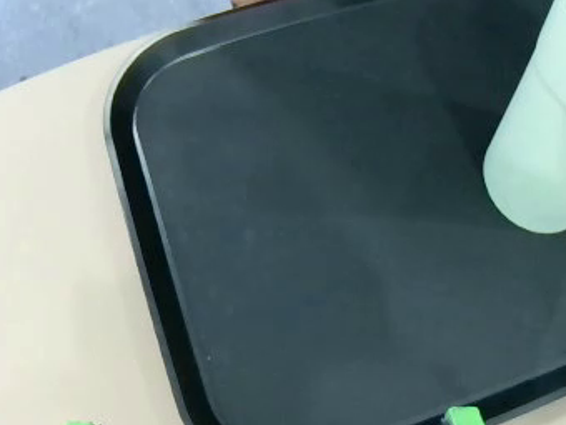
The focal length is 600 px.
[INFO] viewer distance to point <445, 377>: 11 inches
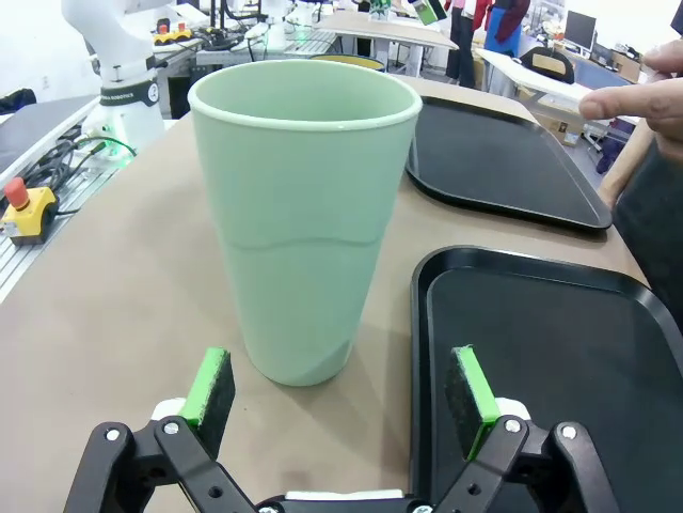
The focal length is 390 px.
[INFO] viewer distance to point <428, 390>: 9 inches
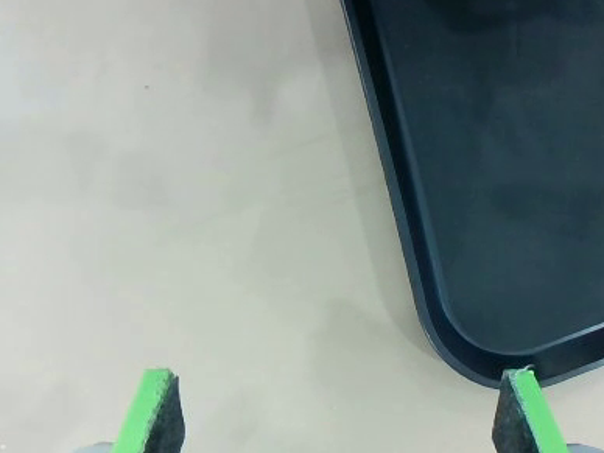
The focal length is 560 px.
[INFO] viewer distance to point <270, 403>: 10 inches
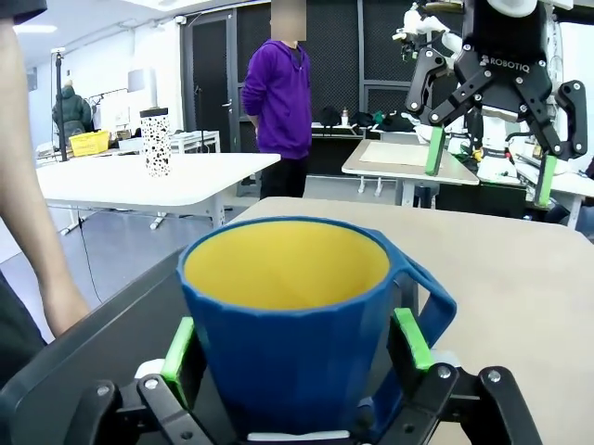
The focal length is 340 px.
[INFO] viewer distance to point <365, 170>: 52 inches
